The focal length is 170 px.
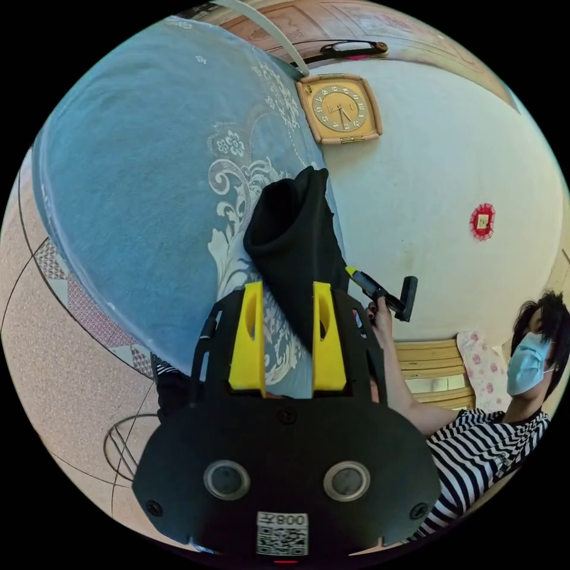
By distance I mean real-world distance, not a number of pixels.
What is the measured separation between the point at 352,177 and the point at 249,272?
1.045m

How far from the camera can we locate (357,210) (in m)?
1.004

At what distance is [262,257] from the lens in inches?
8.12

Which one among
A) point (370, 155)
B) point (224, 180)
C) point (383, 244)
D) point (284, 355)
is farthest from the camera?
point (383, 244)

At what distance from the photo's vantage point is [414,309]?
4.718 ft

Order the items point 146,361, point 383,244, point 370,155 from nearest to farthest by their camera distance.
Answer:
point 146,361
point 370,155
point 383,244

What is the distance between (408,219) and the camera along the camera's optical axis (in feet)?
3.003

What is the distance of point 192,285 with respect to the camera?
0.143 meters

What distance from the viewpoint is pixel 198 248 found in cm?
14.7

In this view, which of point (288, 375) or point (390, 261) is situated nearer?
point (288, 375)

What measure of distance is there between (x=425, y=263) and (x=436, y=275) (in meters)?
0.196

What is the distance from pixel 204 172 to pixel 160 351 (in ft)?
0.626

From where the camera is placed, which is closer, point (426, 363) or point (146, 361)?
point (146, 361)

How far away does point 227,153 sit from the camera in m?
0.171

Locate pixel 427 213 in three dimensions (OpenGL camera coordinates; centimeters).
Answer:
(95.9, 51.6, -82.6)

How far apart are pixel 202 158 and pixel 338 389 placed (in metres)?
0.232

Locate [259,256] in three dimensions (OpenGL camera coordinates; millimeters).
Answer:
(-34, 41, -204)

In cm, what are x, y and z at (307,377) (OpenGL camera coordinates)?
(5.2, -22.0, -38.0)

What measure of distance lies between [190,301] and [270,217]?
6.83 inches

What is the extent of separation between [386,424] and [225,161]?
0.903 ft

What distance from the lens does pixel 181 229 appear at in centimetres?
12.9

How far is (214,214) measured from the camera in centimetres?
16.3
